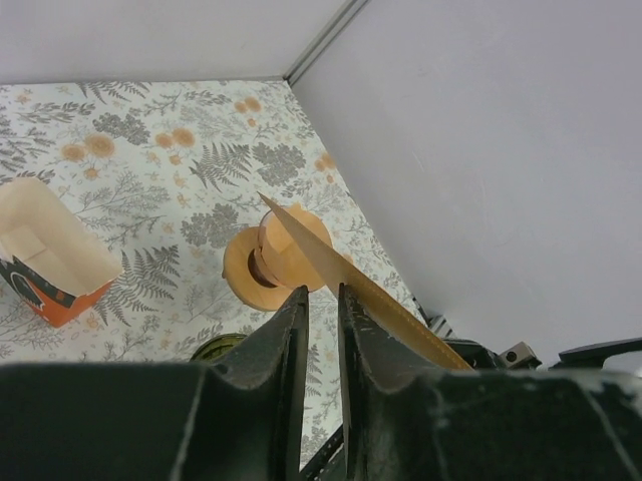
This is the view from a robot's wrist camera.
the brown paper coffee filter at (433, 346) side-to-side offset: right 3.7 centimetres
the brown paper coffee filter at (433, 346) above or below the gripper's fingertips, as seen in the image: below
